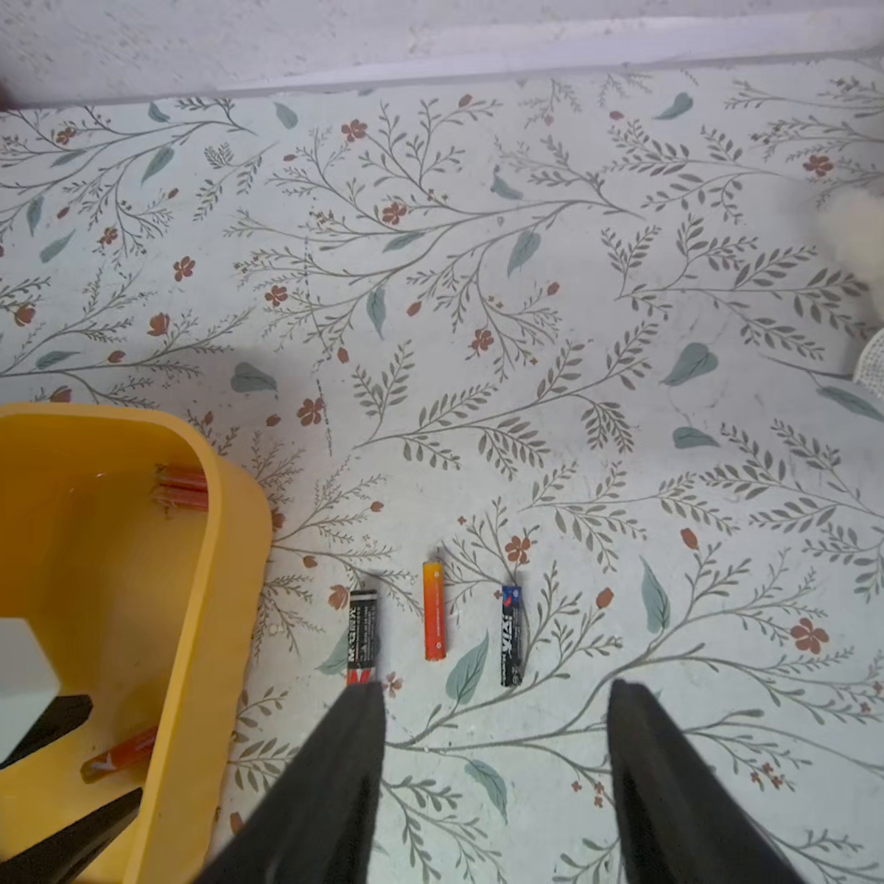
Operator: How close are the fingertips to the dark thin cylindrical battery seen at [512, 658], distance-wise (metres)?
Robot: roughly 0.146 metres
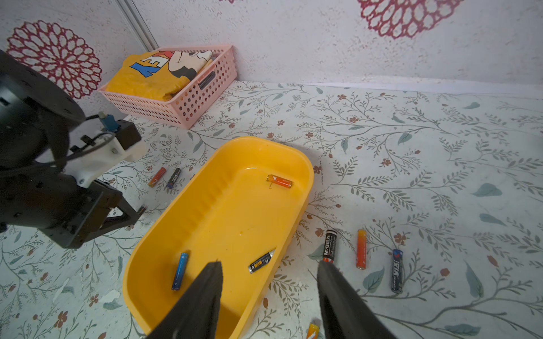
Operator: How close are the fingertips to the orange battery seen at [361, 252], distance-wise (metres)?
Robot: roughly 0.181 metres
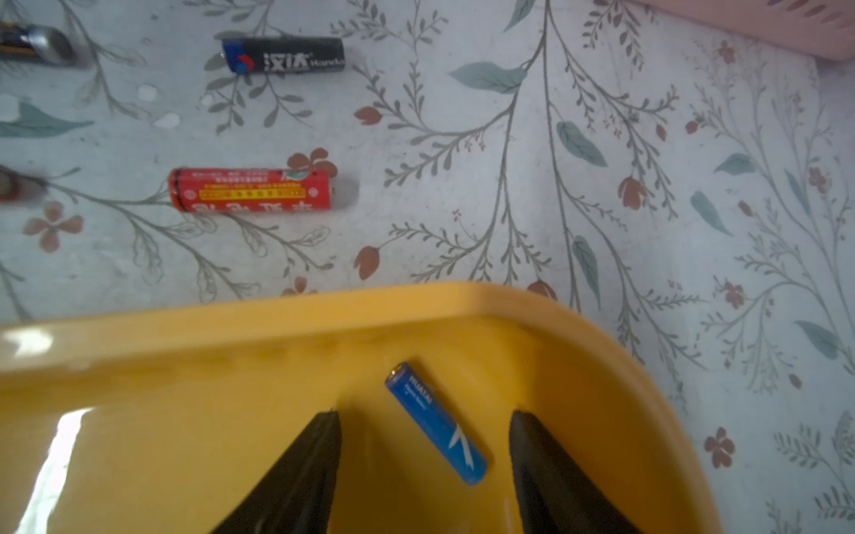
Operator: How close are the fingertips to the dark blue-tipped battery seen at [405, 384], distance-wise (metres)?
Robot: roughly 0.015 metres
